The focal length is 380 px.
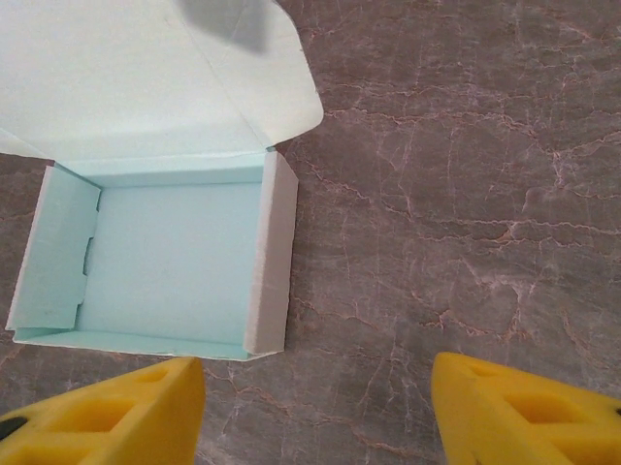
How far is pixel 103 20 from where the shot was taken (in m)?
0.126

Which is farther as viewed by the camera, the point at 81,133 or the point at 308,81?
the point at 81,133

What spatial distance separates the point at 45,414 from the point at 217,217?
178 millimetres

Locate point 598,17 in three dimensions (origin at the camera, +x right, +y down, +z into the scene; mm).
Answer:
(158, -118, 210)

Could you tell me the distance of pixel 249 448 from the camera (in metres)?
0.199

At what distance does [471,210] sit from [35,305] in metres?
0.253

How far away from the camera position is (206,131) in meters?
0.186

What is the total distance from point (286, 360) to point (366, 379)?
0.144 feet

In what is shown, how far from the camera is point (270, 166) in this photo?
0.193 meters

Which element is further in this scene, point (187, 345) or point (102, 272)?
point (102, 272)

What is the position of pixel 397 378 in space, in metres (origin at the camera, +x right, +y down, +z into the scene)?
(0.042, 0.075, 0.189)

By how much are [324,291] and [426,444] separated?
89 mm

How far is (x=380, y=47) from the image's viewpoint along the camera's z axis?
0.241 metres

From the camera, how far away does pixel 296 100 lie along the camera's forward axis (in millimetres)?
157

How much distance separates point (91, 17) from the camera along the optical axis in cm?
12.5

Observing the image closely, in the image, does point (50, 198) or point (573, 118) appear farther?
point (50, 198)

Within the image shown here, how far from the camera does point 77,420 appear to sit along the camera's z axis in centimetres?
6.8
